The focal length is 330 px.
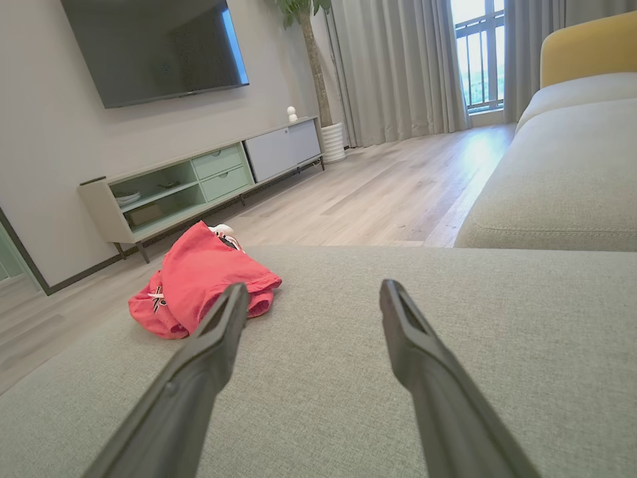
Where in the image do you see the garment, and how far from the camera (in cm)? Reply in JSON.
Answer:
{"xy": [200, 279], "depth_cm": 36.4}

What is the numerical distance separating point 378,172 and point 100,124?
1.885 metres

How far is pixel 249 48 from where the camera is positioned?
2.897 m

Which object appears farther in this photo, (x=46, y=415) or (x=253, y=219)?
(x=253, y=219)

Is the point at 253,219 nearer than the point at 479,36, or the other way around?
the point at 253,219

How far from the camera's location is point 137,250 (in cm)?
217.0

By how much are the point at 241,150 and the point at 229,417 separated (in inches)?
92.32

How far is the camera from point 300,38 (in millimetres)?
3396

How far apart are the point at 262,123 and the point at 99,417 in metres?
3.028

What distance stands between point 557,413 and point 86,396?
406 millimetres

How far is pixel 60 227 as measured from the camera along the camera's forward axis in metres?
1.833

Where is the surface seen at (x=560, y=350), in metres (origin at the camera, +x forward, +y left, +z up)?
(0.217, -0.165, -0.076)

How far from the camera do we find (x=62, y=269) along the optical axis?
1839 millimetres

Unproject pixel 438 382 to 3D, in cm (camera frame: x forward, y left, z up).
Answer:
(7.0, -2.7, -3.1)

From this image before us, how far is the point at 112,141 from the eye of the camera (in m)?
2.041

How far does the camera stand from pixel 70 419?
0.292m

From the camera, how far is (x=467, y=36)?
3.228 meters

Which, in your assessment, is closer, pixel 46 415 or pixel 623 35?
pixel 46 415
